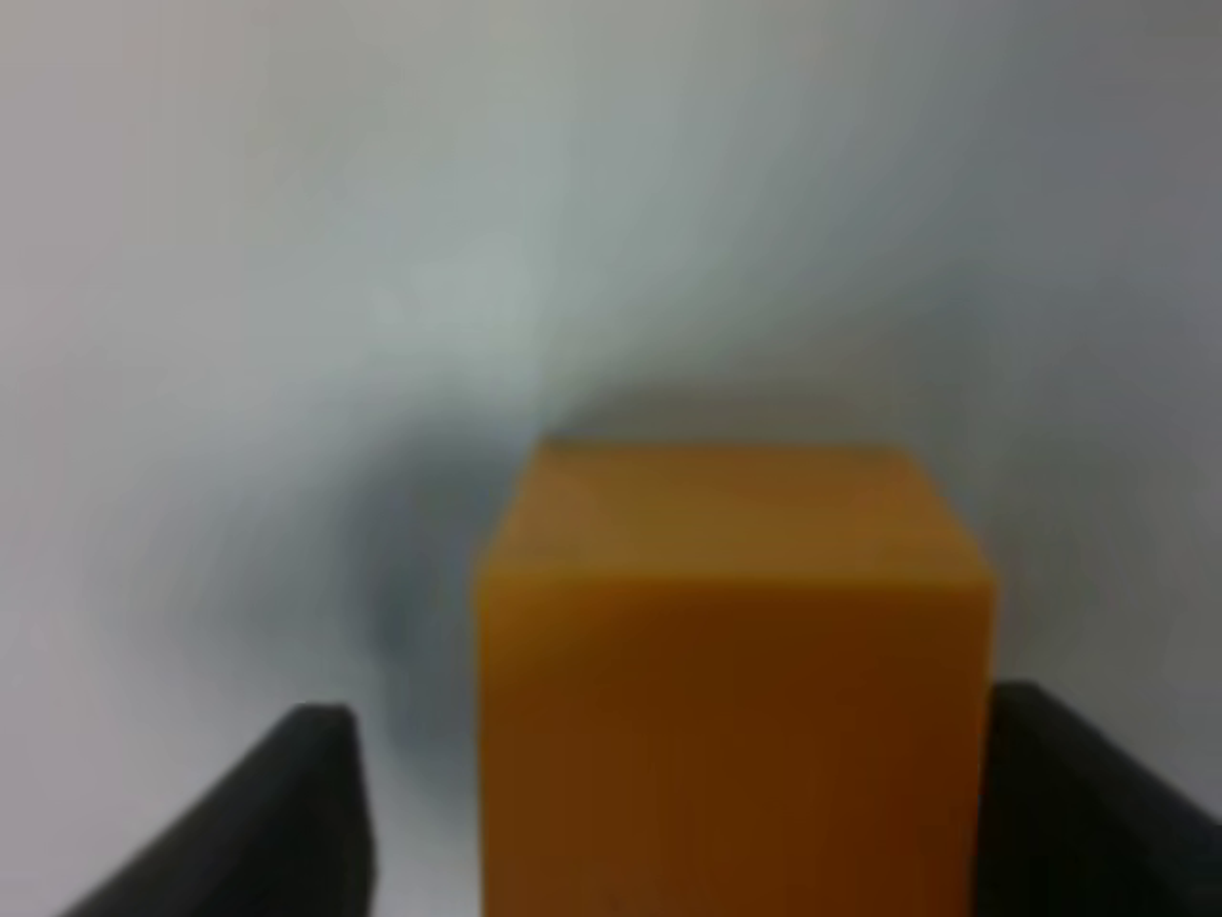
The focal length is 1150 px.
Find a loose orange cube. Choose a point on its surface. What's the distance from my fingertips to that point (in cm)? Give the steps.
Where the fingertips would meet: at (651, 761), depth ≈ 12.0 cm
Loose orange cube: at (734, 648), depth ≈ 9.5 cm
Forward = object depth - fingertip depth = 9.5 - 12.0 = -2.5 cm
Right of the fingertips ≈ 0.6 cm
Down from the fingertips ≈ -1.6 cm
Distance = √(forward² + right² + down²) = √((-2.5)² + 0.6² + (-1.6)²) = 3.0 cm
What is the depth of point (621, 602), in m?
0.095
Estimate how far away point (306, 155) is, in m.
0.129
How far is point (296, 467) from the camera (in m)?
0.137
